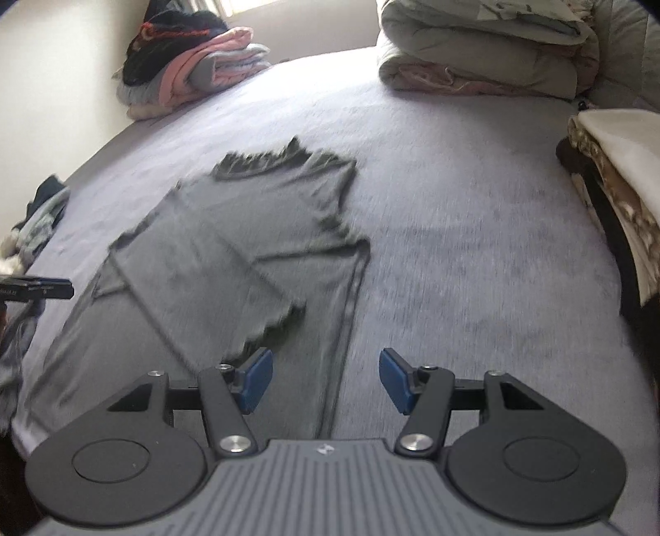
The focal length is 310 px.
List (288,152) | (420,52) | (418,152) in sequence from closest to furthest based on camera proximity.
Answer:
(418,152) → (288,152) → (420,52)

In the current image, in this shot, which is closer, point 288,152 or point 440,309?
point 440,309

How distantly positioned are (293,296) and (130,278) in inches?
8.84

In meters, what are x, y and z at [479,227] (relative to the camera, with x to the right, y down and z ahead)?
(0.139, -0.046, 0.250)

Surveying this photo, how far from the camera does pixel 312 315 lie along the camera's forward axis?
0.228m

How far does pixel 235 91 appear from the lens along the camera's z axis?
1.025 m

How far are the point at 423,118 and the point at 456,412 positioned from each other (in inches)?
17.65

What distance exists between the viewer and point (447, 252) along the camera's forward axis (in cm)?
24.1

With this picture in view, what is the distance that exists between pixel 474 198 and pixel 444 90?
15.44 inches

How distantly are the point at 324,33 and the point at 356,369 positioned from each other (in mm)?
2606

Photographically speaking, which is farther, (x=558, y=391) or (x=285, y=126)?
(x=285, y=126)

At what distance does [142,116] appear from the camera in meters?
1.238

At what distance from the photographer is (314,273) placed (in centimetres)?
25.7

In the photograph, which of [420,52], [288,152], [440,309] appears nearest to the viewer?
[440,309]

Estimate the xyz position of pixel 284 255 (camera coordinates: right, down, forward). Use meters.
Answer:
(-0.038, -0.021, 0.282)

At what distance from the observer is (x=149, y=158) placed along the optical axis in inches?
26.98

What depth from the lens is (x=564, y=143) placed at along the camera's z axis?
10.25 inches

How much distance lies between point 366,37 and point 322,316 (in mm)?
2496

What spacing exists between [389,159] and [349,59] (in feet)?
3.096

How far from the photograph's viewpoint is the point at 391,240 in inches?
10.46

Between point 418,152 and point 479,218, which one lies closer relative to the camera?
point 479,218

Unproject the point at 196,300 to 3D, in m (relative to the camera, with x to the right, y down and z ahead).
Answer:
(-0.120, 0.020, 0.269)

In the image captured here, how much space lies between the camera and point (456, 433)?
0.145 metres
